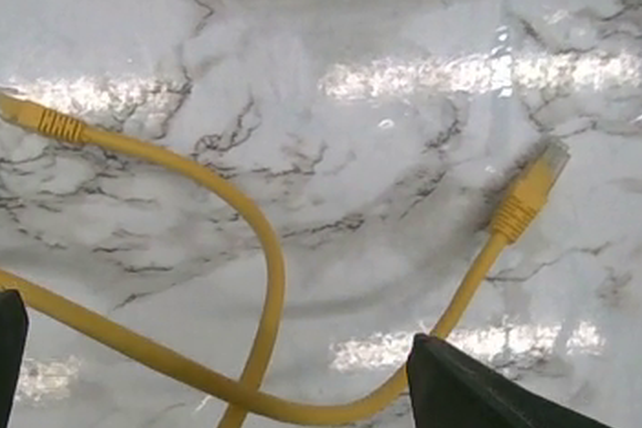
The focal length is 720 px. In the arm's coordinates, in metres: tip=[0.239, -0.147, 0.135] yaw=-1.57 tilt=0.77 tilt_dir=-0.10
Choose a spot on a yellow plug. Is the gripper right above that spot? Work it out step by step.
Yellow plug: pixel (527, 196)
Going straight down, the gripper lands at: (190, 280)
Error right in the picture: about 0.125 m
Error up in the picture: about 0.031 m
Picture right, in the arm's axes = (cos(yaw), sin(yaw)) = (cos(-1.57), sin(-1.57)) = (0.001, -1.000)
Picture up, in the arm's axes = (-sin(yaw), cos(yaw)) = (1.000, 0.001)
Move = error right * picture right + error up * picture up = 0.125 * (0.001, -1.000) + 0.031 * (1.000, 0.001) = (0.031, -0.125) m
Goal = tip + move = (0.239, -0.147) + (0.031, -0.125) = (0.270, -0.272) m
Length of the move = sqrt(0.031^2 + (-0.125)^2) = 0.129 m
Lined up (within 0.02 m)? 0.129 >= 0.02, so no
